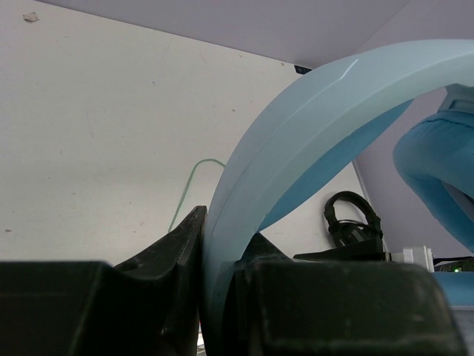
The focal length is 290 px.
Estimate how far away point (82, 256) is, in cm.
47.2
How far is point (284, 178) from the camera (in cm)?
7.6
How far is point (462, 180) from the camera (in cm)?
11.8
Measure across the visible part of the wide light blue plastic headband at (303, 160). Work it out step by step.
Actual size ≈ 9.0 cm
Edge pixels: (203, 259), (426, 40)
Size in the image = √((426 − 203)² + (259 − 40)²) = 313 px
